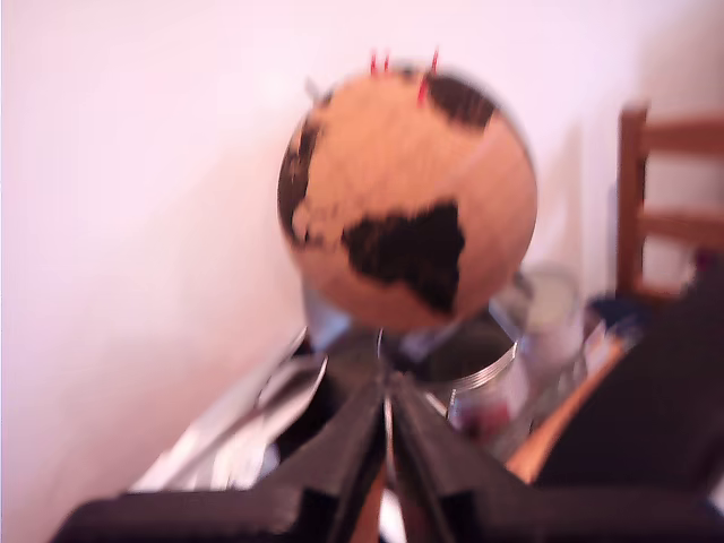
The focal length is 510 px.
[request] Is the spot at pixel (412,434) further away from the camera than the spot at pixel (285,516)?
[reply] Yep
[request] depth of the spot at pixel (318,466)
Measure in centimetres. Roughly is fine. Spell it out.
[reply] Nine centimetres
[request] Does the spot at pixel (320,468) fall at a range of less than 20 centimetres from the camera?
[reply] Yep
[request] What's the depth of the spot at pixel (300,480) in this frame? Measure in centimetres. Roughly is fine. Spell it out.
[reply] Eight centimetres
[request] What's the distance from my viewpoint to the spot at pixel (236,507)? Measure in centimetres. Roughly is fine. Spell it out.
[reply] Six centimetres
[request] I'd like the distance from the camera to the spot at pixel (371,410). Measure in centimetres. Roughly is fine. Spell it out.
[reply] Eleven centimetres
